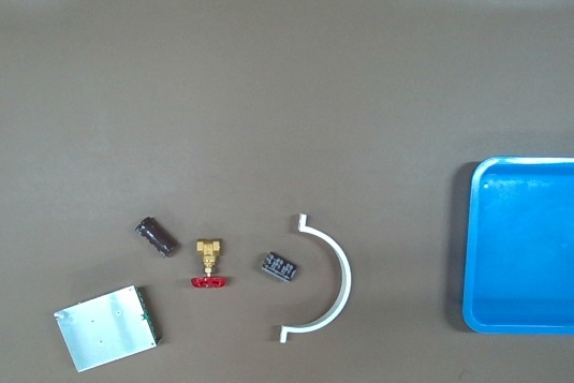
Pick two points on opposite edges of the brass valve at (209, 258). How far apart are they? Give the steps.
True size: about 5.5 cm
Edge pixels: (209, 239), (209, 276)
Size in the image = 276 - 239 = 37 px
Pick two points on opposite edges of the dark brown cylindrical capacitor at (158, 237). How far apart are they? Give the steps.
True size: about 6.4 cm
Edge pixels: (142, 221), (172, 251)
Size in the image = sqrt((172 - 142)^2 + (251 - 221)^2) = 42 px
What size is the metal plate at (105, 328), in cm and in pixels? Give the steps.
True size: about 13.1 cm
Edge pixels: (66, 342), (147, 314)
Size in the image = sqrt((147 - 66)^2 + (342 - 314)^2) = 86 px
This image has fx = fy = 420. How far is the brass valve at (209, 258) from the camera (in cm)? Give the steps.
Depth = focal length * true size / size in the image = 420 * 5.5 / 37 = 62.4 cm
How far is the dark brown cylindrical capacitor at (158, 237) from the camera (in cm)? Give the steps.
Depth = focal length * true size / size in the image = 420 * 6.4 / 42 = 64.0 cm
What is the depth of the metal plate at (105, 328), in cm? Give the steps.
Depth = focal length * true size / size in the image = 420 * 13.1 / 86 = 64.0 cm
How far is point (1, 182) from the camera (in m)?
0.639
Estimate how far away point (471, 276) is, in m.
0.612
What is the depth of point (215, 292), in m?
0.653
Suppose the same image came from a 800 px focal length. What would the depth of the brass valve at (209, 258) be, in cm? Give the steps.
Depth = focal length * true size / size in the image = 800 * 5.5 / 37 = 118.9 cm
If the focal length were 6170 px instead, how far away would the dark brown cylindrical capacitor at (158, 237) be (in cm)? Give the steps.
Depth = focal length * true size / size in the image = 6170 * 6.4 / 42 = 940.2 cm
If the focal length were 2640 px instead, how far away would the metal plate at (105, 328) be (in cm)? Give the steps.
Depth = focal length * true size / size in the image = 2640 * 13.1 / 86 = 402.1 cm
